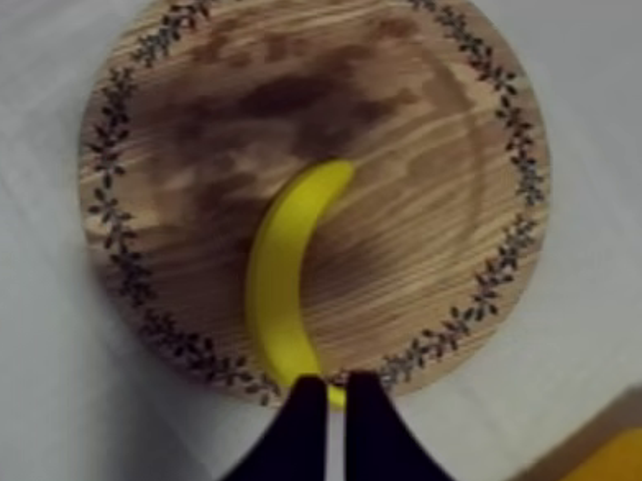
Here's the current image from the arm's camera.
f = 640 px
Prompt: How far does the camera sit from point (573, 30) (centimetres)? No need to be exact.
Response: 42 centimetres.

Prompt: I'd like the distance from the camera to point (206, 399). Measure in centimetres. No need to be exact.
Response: 38 centimetres.

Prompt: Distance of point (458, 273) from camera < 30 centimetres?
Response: No.

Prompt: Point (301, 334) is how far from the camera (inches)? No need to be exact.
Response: 14 inches.

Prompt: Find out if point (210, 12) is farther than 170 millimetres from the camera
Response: Yes.

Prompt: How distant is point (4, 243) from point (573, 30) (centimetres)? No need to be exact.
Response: 42 centimetres.

